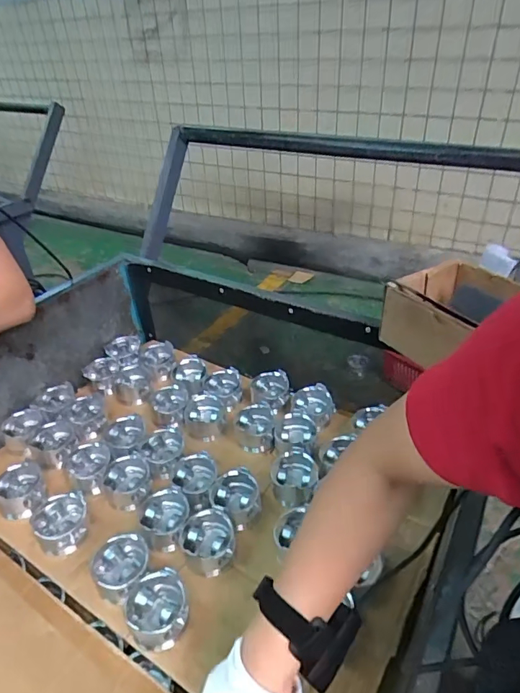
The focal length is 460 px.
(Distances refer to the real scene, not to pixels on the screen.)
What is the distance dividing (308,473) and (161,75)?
2.378m

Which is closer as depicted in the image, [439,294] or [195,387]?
[439,294]

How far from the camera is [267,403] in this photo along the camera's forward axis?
2.710 ft

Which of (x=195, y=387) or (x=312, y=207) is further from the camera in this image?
(x=312, y=207)

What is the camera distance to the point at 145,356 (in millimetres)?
951

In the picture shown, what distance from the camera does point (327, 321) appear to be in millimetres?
755

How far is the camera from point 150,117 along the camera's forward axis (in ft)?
8.311

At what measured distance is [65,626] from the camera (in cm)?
56.6

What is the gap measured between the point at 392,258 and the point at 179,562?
5.841 ft

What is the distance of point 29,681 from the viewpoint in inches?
20.14

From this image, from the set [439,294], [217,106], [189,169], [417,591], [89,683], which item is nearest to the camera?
[89,683]

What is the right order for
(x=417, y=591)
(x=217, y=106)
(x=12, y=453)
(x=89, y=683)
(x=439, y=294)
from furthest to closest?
1. (x=217, y=106)
2. (x=12, y=453)
3. (x=439, y=294)
4. (x=417, y=591)
5. (x=89, y=683)

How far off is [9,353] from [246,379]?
0.429 metres

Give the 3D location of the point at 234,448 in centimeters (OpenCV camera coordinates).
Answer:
(-4.5, 17.8, 80.6)

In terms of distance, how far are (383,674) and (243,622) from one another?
0.565ft

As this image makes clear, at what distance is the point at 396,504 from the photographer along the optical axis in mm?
384

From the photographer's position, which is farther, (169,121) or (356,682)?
(169,121)

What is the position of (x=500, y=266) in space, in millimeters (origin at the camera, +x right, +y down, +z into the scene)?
(331, -109, 635)

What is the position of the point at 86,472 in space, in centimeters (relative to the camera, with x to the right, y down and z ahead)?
(-27.7, 20.1, 73.8)

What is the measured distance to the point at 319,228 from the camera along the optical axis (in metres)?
2.469

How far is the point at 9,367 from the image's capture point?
2.631 ft

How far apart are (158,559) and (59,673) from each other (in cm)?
16.6

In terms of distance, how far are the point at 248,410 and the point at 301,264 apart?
64.15 inches
